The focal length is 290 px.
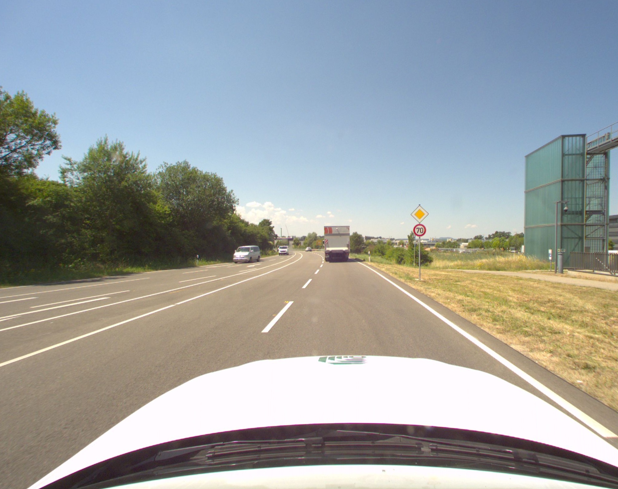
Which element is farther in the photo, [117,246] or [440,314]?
[117,246]

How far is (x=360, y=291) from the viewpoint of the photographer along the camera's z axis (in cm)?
958

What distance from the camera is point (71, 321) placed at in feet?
23.0

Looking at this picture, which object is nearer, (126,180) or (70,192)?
(70,192)

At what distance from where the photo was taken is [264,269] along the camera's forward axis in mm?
21591

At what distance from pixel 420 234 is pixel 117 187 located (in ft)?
77.7

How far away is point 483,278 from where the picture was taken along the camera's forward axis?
1296cm

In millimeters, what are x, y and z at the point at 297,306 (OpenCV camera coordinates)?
(-244, 1548, 7477)

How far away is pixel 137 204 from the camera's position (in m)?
30.3

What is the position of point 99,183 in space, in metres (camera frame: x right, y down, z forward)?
(-15.86, -4.60, 24.33)

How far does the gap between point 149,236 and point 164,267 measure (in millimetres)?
7820

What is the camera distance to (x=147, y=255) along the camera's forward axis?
3220 cm

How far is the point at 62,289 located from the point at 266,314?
11.7m

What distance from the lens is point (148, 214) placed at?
29.9 meters

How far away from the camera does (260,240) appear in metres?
65.1

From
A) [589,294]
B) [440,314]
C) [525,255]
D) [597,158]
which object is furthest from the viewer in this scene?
[525,255]

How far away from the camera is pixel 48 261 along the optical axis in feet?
74.2

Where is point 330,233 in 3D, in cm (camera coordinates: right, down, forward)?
(225, -107, 2853)

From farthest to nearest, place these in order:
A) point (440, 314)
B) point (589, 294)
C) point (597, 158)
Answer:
point (597, 158)
point (589, 294)
point (440, 314)

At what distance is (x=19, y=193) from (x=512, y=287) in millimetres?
30575

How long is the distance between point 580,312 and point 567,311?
234mm

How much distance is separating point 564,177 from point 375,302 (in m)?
23.5
